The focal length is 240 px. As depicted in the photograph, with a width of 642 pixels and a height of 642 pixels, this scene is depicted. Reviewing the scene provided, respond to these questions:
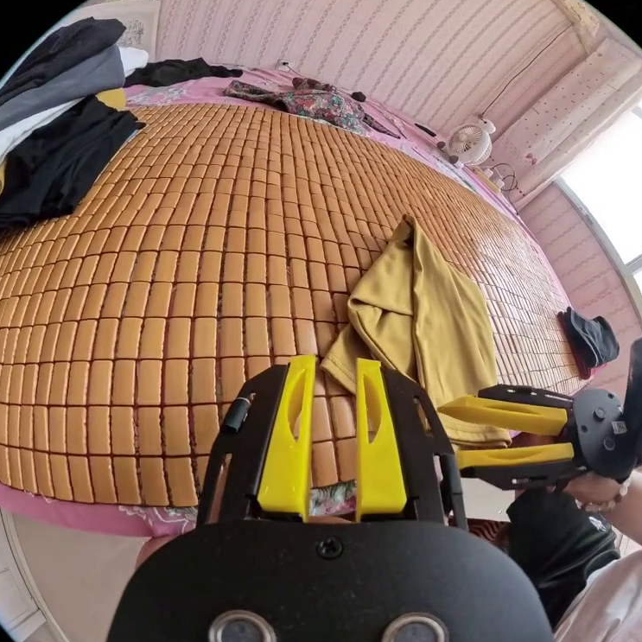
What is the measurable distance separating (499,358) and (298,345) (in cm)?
36.7

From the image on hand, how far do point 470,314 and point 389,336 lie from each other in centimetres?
20.0

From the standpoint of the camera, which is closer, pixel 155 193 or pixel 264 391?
pixel 264 391

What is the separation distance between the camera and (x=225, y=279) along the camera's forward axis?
24.8 centimetres

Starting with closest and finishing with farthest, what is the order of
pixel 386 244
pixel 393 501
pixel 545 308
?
pixel 393 501 < pixel 386 244 < pixel 545 308

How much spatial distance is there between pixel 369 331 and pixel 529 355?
1.410 ft

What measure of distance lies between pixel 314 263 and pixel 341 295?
0.053 metres

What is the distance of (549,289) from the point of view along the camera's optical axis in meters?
0.740

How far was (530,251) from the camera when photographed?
84.5cm

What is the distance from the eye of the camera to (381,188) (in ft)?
1.615

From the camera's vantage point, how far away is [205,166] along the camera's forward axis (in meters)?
0.337

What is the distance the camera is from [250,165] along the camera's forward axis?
0.369 metres

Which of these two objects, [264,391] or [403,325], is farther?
[403,325]

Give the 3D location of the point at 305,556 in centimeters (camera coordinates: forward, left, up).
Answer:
(3.7, 0.5, -5.1)

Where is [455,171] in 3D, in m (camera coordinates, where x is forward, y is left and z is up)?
(0.930, -0.608, 0.728)

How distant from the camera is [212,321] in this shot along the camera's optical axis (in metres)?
0.222

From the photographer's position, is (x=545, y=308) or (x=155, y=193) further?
(x=545, y=308)

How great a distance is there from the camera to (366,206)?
16.60 inches

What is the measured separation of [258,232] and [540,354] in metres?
0.657

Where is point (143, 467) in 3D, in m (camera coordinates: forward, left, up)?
(0.144, 0.148, -0.111)

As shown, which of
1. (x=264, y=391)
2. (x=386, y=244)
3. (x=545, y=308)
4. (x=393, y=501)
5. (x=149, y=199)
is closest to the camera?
(x=393, y=501)

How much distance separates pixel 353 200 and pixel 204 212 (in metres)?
0.258

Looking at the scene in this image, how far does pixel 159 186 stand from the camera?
0.291 meters
